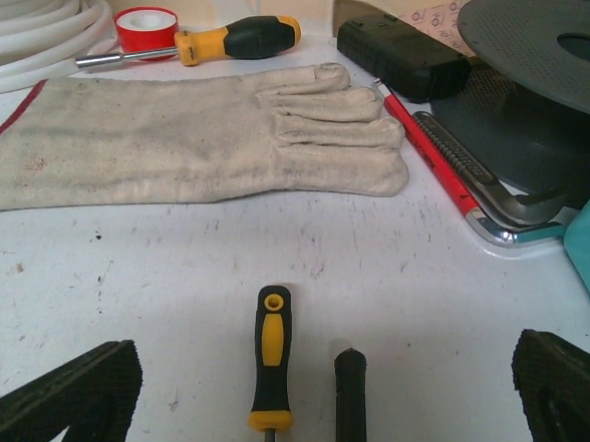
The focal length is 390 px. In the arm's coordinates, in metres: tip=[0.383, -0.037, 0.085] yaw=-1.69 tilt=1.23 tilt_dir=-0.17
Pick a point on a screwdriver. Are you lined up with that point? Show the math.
Screwdriver: at (255, 37)
Where the gripper would land, going straight down: (296, 441)
Gap right in the picture ~ -0.051 m
Gap up in the picture ~ 0.298 m
Picture right, in the arm's axes = (cos(yaw), sin(yaw)) = (cos(-1.69), sin(-1.69)) = (-0.119, -0.993)
Picture up, in the arm's axes = (-sin(yaw), cos(yaw)) = (0.993, -0.119)
Move = gap right * picture right + gap up * picture up = -0.051 * (-0.119, -0.993) + 0.298 * (0.993, -0.119) = (0.302, 0.015) m
Goal = tip + move = (0.383, -0.037) + (0.302, 0.015) = (0.685, -0.022) m
Distance to move = sqrt(0.302**2 + 0.015**2) = 0.302 m
Lined up (within 0.02 m)? 0.302 >= 0.02, so no
